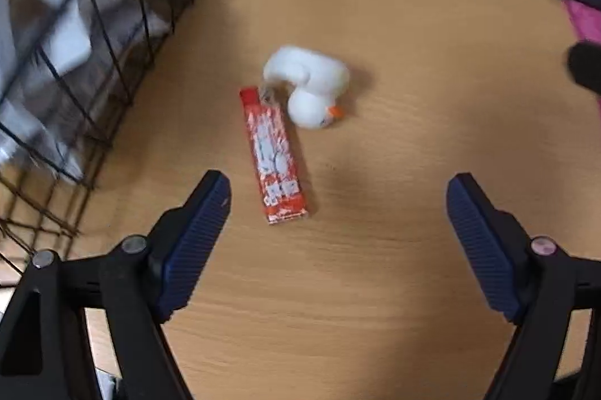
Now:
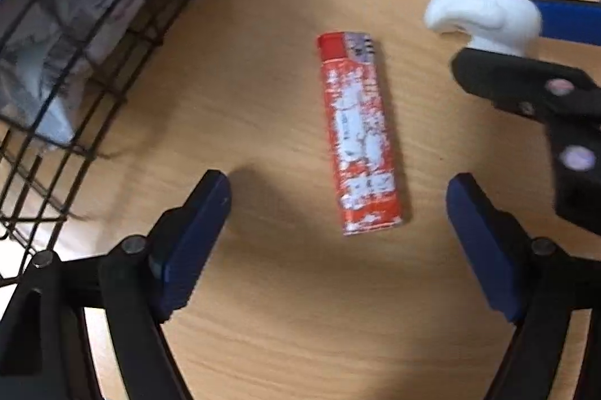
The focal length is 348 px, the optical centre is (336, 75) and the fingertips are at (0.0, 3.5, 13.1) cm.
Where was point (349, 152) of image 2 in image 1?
[265, 168]
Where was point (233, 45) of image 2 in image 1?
[182, 102]
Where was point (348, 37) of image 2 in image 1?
[260, 89]
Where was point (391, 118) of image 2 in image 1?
[295, 142]
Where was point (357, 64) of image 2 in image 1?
[267, 108]
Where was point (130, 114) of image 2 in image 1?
[115, 157]
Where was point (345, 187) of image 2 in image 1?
[265, 191]
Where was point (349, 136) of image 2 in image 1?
[264, 157]
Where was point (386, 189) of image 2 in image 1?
[292, 191]
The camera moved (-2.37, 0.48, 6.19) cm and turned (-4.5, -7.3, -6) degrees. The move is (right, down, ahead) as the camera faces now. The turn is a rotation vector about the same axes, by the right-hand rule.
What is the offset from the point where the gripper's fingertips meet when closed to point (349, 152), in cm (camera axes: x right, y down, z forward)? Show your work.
Match in image 1: (265, 168)
Lens distortion: too large to triangulate
Depth by eye: about 12.3 cm
Right of the camera = (x - centre x) * depth / focal length = (349 - 336) * 12.3 / 348 = 0.5 cm
Down from the camera = (y - centre y) * depth / focal length = (152 - 75) * 12.3 / 348 = 2.7 cm
From the fingertips = (right, down, depth) - fingertips = (0.5, 2.7, 12.3) - (0.0, 3.5, 13.1) = (0.5, -0.8, -0.8) cm
Between the fingers? yes
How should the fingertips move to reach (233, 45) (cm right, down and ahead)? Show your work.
Match in image 1: (182, 102)
Lens distortion: too large to triangulate
Depth by eye: about 14.7 cm
Right of the camera: about -4.5 cm
Down from the camera: about -1.3 cm
From the fingertips = (right, down, depth) - fingertips = (-4.5, -1.3, 14.7) - (0.0, 3.5, 13.1) = (-4.5, -4.8, 1.6) cm
Between the fingers? no
